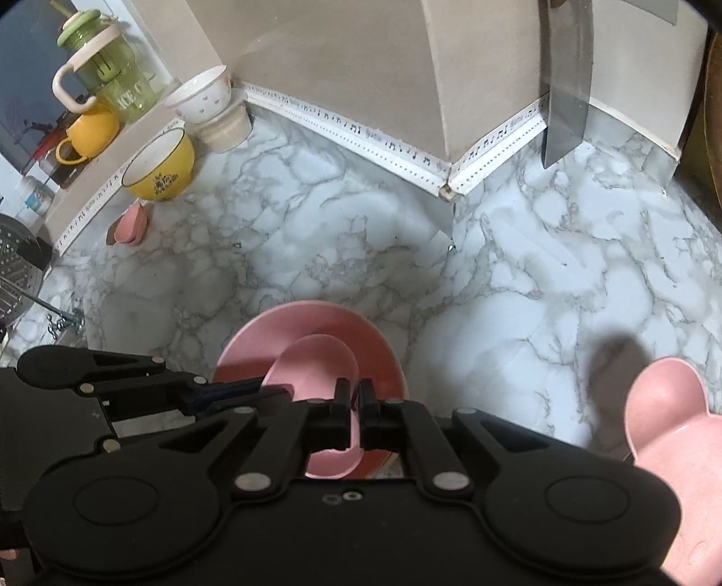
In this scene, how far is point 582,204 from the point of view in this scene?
272 millimetres

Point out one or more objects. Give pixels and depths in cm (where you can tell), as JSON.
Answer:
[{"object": "small pink dish", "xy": [128, 225], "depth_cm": 42.1}, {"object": "plate", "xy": [280, 329], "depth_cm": 19.8}, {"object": "green jug", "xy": [108, 67]}, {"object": "beige cup", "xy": [225, 128], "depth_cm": 44.5}, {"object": "orange mug", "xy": [90, 133], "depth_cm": 37.2}, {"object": "pink bear-eared bowl", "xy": [668, 405]}]

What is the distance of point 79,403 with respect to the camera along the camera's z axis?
104 mm

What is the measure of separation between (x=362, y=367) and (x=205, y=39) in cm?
58.8

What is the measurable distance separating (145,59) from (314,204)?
479 millimetres

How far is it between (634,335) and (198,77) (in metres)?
0.667

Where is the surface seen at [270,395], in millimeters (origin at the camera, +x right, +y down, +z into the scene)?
(-43, 45, 163)

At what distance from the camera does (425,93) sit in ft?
0.628

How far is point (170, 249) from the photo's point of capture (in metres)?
0.405

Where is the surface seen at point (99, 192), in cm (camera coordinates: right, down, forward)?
(-45.7, -20.6, 44.7)

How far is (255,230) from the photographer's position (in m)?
0.369

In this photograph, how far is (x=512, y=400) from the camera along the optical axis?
0.727 ft

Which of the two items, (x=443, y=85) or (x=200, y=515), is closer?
(x=200, y=515)

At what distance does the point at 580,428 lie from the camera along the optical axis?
0.645 feet

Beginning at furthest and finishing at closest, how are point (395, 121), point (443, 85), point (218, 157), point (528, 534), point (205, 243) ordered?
point (218, 157) > point (205, 243) > point (395, 121) > point (443, 85) > point (528, 534)

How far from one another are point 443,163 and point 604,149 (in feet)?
0.822

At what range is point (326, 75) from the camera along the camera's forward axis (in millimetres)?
265
